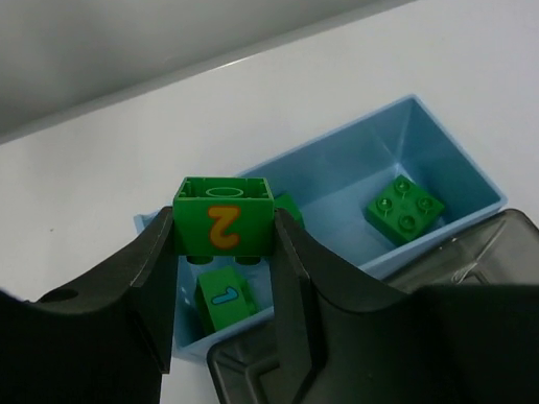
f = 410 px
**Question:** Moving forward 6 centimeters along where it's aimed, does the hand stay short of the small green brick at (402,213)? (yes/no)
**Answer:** No.

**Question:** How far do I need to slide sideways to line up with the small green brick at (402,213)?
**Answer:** 10.2 centimeters to the right.

